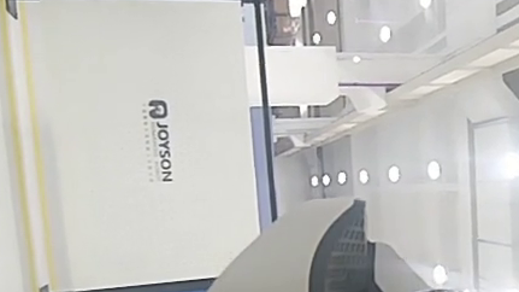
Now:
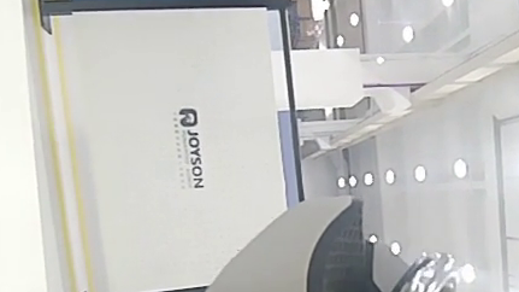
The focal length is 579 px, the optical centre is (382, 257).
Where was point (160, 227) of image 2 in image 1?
[127, 220]
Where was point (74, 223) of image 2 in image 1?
[37, 214]
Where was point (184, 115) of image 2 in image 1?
[154, 106]
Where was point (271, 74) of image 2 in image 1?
[245, 69]
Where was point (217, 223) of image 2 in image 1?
[186, 218]
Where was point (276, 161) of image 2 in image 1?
[248, 157]
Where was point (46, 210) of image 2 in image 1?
[8, 200]
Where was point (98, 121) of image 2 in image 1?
[65, 110]
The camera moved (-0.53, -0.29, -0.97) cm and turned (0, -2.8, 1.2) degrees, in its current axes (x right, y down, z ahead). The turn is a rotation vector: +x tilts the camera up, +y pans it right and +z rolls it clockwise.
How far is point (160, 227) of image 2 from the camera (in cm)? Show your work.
Same point in image 1: (127, 220)
Lens distortion: small
Without the rotation = (127, 220) rotated by (0, 2.8, -1.2) degrees = (159, 226)
Shift in x = 159 − 160 = -1 px, too small to triangulate
Estimated depth ≈ 290.3 cm
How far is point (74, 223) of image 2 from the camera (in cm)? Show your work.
Same point in image 1: (37, 214)
Lens distortion: too large to triangulate
Estimated depth ≈ 282.8 cm
